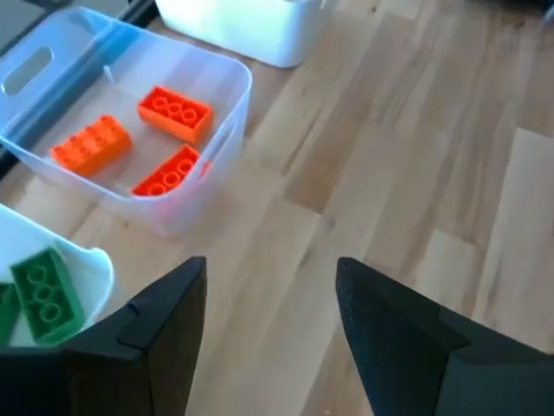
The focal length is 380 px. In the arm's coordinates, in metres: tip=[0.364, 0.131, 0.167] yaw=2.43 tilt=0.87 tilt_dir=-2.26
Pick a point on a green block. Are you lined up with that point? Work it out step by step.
Green block: pixel (47, 296)
Going straight down, the gripper lands at: (267, 364)
Error right in the image ~ -0.161 m
Error up in the image ~ 0.045 m
Image right, in the arm's axes = (cos(yaw), sin(yaw)) = (cos(2.43), sin(2.43)) = (-0.757, 0.653)
Image up, in the arm's axes = (-sin(yaw), cos(yaw)) = (-0.653, -0.757)
Move = error right * image right + error up * image up = -0.161 * (-0.757, 0.653) + 0.045 * (-0.653, -0.757) = (0.092, -0.139) m
Target = tip + move = (0.364, 0.131) + (0.092, -0.139) = (0.456, -0.008) m
Length of the move = sqrt(0.092**2 + (-0.139)**2) = 0.167 m
Lined up (within 0.02 m)? 0.167 >= 0.02, so no
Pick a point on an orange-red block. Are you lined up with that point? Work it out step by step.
Orange-red block: pixel (165, 178)
Going straight down, the gripper lands at: (267, 364)
Error right in the image ~ -0.080 m
Error up in the image ~ 0.139 m
Image right, in the arm's axes = (cos(yaw), sin(yaw)) = (cos(2.43), sin(2.43)) = (-0.757, 0.653)
Image up, in the arm's axes = (-sin(yaw), cos(yaw)) = (-0.653, -0.757)
Move = error right * image right + error up * image up = -0.080 * (-0.757, 0.653) + 0.139 * (-0.653, -0.757) = (-0.030, -0.157) m
Target = tip + move = (0.364, 0.131) + (-0.030, -0.157) = (0.334, -0.026) m
Length of the move = sqrt((-0.030)**2 + (-0.157)**2) = 0.160 m
Lined up (within 0.02 m)? 0.160 >= 0.02, so no
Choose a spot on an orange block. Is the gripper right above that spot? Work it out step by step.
Orange block: pixel (94, 148)
Going straight down, the gripper lands at: (267, 364)
Error right in the image ~ -0.149 m
Error up in the image ~ 0.175 m
Image right, in the arm's axes = (cos(yaw), sin(yaw)) = (cos(2.43), sin(2.43)) = (-0.757, 0.653)
Image up, in the arm's axes = (-sin(yaw), cos(yaw)) = (-0.653, -0.757)
Move = error right * image right + error up * image up = -0.149 * (-0.757, 0.653) + 0.175 * (-0.653, -0.757) = (-0.001, -0.230) m
Target = tip + move = (0.364, 0.131) + (-0.001, -0.230) = (0.363, -0.099) m
Length of the move = sqrt((-0.001)**2 + (-0.230)**2) = 0.230 m
Lined up (within 0.02 m)? 0.230 >= 0.02, so no
